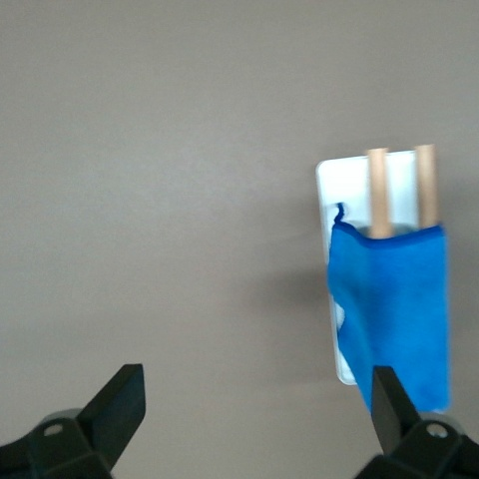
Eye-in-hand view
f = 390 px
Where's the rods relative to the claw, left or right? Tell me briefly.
That's right.

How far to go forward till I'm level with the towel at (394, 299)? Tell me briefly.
Roughly 12.5 cm ahead of the tips.

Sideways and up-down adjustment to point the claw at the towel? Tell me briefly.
Translate 9.4 cm right and 1.0 cm up.

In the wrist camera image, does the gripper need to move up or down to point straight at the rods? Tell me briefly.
Go up to aim at the rods.

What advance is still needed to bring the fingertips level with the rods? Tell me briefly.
Around 11.3 cm to go.

